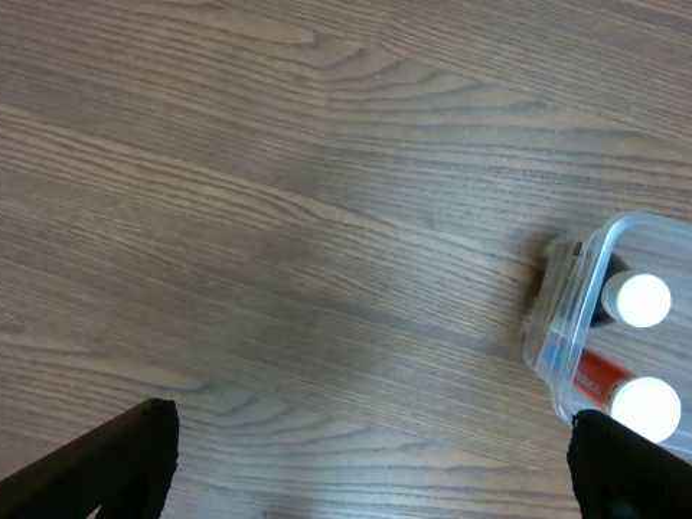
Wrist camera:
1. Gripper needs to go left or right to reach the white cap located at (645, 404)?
right
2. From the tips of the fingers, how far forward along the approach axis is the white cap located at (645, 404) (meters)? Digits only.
0.107
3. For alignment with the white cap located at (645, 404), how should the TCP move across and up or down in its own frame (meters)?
right: 0.137 and down: 0.095
